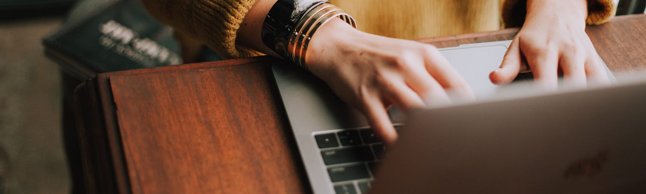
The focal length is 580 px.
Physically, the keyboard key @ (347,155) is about 40 mm in length.
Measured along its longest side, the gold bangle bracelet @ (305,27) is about 57 mm.
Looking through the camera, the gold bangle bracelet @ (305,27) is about 546 mm away.
